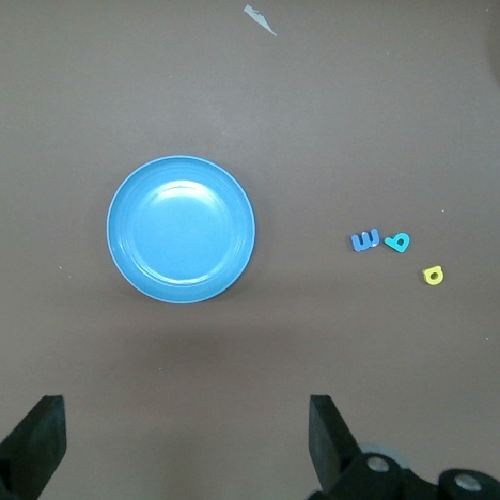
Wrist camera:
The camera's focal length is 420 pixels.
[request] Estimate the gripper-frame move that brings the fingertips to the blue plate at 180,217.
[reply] 4 centimeters to the left, 7 centimeters up, 41 centimeters forward
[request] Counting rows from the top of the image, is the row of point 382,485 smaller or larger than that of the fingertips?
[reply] Larger
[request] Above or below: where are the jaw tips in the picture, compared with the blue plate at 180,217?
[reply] Below
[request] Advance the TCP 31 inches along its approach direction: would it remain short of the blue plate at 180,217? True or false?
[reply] False
